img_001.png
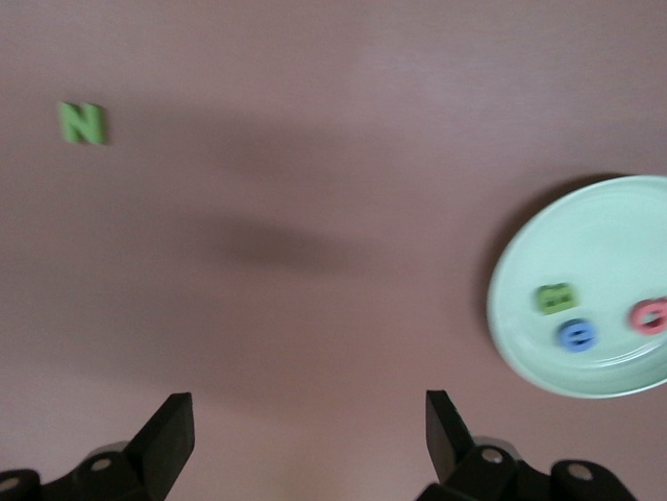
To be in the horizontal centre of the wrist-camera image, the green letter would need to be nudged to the left.
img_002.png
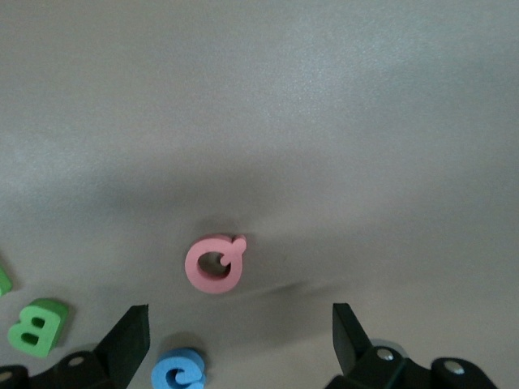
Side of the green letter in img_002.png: left.
